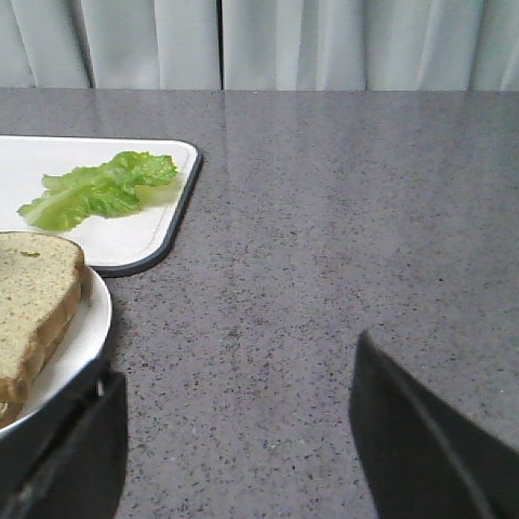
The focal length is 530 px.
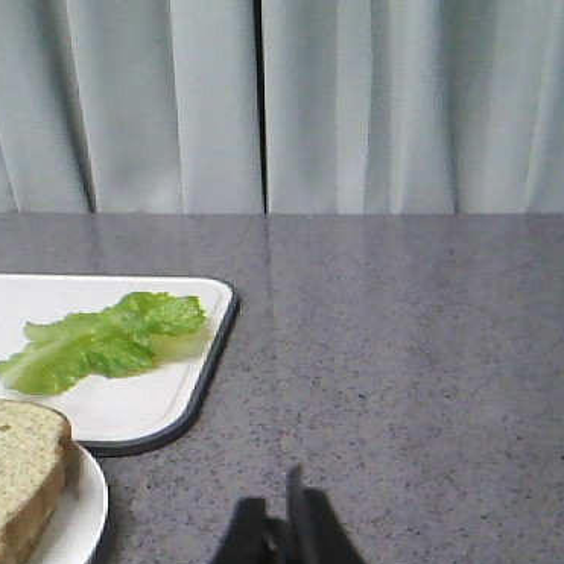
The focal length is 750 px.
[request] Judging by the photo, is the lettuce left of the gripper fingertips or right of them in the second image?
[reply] Left
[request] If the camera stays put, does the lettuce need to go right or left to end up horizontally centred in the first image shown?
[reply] Right
